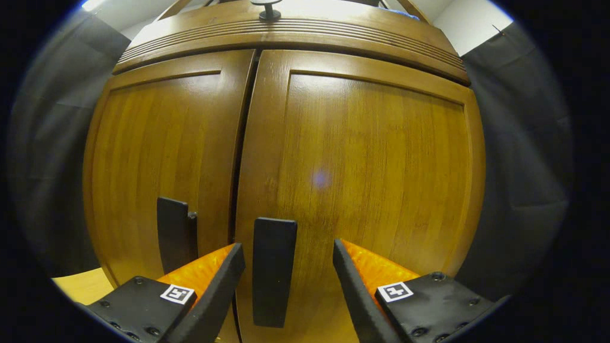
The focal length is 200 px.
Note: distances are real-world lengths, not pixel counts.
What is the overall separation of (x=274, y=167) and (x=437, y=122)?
0.176 m

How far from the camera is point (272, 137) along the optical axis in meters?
0.158

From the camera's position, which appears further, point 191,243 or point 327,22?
point 327,22

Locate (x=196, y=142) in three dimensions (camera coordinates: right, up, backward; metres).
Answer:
(-0.103, 0.031, -0.160)

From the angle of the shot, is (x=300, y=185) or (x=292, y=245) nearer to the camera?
(x=292, y=245)

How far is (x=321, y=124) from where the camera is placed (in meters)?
0.160

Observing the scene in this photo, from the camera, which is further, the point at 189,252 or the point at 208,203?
the point at 208,203

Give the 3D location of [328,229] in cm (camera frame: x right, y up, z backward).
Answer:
(2.1, -5.6, -15.7)

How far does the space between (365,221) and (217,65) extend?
0.232m

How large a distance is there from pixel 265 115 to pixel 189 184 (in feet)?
0.341

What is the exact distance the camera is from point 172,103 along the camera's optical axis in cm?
15.9

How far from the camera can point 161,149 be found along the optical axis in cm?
15.8

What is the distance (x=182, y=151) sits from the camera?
0.521ft

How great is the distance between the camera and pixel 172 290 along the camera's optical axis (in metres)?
0.058

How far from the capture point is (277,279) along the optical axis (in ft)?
0.400

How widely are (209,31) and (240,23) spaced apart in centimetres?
4.4

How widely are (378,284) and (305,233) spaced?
8.6 centimetres

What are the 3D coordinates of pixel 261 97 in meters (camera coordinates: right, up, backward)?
(-0.038, 0.077, -0.159)

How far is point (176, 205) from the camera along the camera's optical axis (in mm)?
124

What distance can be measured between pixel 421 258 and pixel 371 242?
0.236ft

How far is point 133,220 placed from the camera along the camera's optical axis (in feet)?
0.502
